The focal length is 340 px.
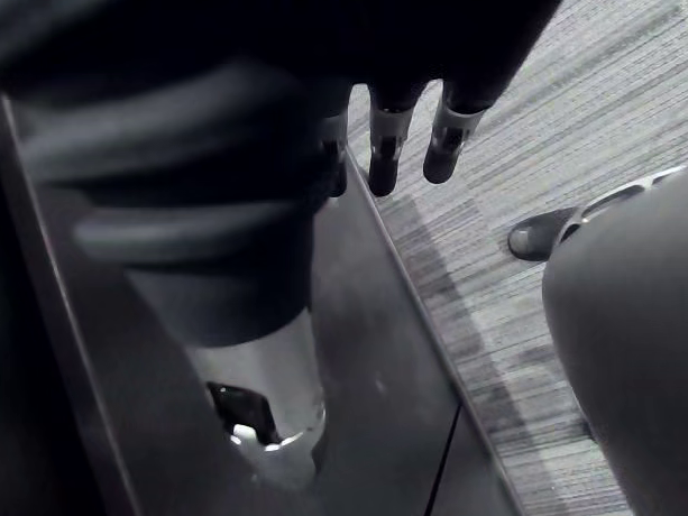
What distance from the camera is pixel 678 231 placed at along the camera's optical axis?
106 millimetres

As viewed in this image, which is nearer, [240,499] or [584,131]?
[240,499]

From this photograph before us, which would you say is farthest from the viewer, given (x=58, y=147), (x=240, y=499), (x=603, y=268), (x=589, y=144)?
(x=589, y=144)

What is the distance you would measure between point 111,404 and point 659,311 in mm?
158

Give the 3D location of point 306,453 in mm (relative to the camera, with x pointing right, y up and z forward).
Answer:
(-9, -47, 78)

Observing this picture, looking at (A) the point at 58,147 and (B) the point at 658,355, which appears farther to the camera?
(B) the point at 658,355

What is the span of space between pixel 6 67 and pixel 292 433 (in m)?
0.075

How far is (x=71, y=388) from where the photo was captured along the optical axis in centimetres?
7.3

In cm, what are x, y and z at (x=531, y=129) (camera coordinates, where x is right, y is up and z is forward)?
(29.2, 20.0, 54.4)

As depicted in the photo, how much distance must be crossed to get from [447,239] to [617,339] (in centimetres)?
48.9

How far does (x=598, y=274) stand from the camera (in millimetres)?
134

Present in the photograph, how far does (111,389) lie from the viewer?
8.0 cm

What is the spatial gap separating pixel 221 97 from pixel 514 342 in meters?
0.604

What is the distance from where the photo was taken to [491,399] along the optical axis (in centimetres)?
56.3

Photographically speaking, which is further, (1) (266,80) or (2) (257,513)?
(2) (257,513)

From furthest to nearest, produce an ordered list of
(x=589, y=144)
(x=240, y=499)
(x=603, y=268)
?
1. (x=589, y=144)
2. (x=603, y=268)
3. (x=240, y=499)

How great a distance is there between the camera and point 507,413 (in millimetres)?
551

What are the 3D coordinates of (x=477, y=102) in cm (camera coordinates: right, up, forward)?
(4.4, 5.2, 11.6)

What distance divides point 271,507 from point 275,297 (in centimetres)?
8.7

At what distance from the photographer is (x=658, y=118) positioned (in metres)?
0.473

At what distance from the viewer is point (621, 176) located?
492 millimetres

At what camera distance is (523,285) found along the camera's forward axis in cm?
54.4

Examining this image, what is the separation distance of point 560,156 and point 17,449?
63.7cm
